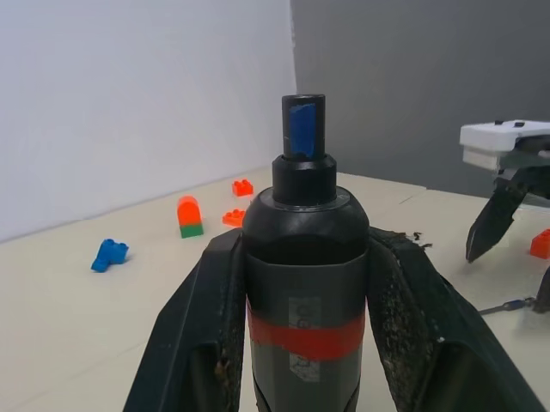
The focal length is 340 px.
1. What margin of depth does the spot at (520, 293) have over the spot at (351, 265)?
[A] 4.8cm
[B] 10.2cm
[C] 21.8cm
C
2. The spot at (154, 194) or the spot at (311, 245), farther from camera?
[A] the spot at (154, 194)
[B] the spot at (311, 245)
A
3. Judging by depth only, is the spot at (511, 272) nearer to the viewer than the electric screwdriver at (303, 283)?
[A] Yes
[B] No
B
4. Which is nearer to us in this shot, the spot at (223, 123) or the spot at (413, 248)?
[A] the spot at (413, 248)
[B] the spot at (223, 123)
A
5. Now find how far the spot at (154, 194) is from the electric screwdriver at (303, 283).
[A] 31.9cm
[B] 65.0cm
B
